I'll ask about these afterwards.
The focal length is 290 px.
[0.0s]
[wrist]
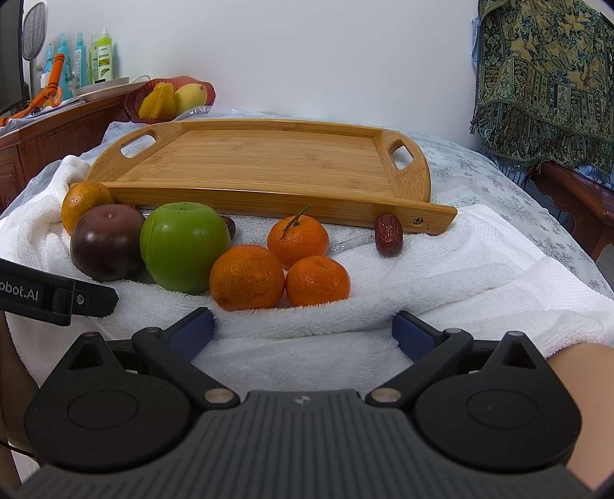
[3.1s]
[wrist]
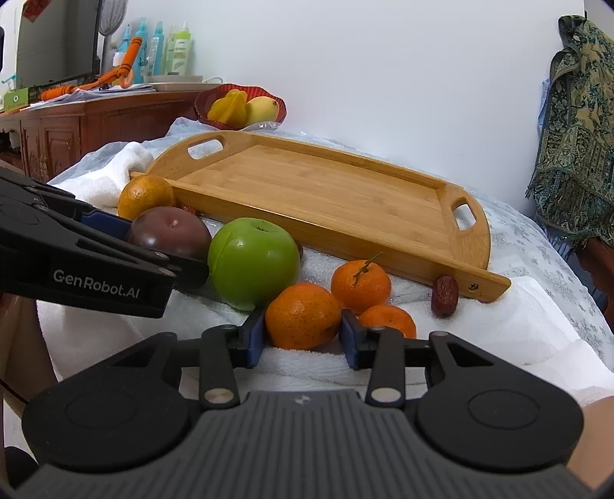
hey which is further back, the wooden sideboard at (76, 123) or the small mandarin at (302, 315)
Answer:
the wooden sideboard
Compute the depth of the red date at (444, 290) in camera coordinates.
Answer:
The red date at (444, 290) sits about 182 mm away.
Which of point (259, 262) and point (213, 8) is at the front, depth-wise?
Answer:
Pretty sure it's point (259, 262).
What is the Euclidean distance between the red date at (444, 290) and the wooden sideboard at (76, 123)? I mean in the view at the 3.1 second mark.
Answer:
approx 614 mm
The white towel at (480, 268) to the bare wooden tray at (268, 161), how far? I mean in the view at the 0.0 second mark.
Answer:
I get 235 mm.
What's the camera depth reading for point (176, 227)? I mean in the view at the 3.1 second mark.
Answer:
It's roughly 171 mm from the lens.
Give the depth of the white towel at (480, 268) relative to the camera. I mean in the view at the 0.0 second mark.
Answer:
Approximately 177 mm.
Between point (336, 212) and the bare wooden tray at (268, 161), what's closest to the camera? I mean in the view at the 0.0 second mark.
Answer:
I'd say point (336, 212).
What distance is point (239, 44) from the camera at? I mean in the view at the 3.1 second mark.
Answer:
Approximately 721 mm.
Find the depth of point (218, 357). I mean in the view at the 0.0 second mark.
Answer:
Looks like 125 mm.
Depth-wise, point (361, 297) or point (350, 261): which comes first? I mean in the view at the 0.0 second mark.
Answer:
That's point (361, 297).
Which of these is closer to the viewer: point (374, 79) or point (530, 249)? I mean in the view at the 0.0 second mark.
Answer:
Point (530, 249), I think.
